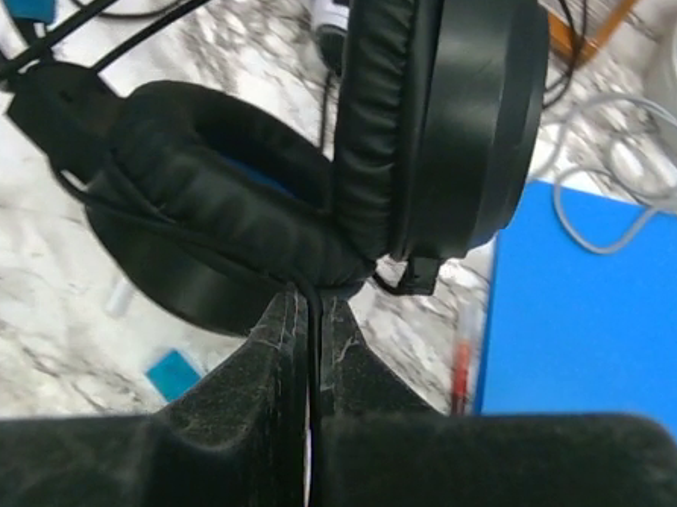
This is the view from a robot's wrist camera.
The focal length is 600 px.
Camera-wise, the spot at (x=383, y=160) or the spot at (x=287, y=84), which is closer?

It looks like the spot at (x=383, y=160) is nearer.

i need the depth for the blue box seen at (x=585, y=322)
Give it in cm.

It's about 45 cm away.

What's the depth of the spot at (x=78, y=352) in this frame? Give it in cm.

Roughly 41 cm from the viewpoint.

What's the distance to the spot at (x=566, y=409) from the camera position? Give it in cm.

About 43 cm.

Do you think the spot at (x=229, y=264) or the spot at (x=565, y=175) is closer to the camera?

Should be the spot at (x=229, y=264).

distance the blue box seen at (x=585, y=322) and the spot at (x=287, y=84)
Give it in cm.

The distance is about 29 cm.

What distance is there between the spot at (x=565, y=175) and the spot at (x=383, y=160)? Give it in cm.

I get 36 cm.

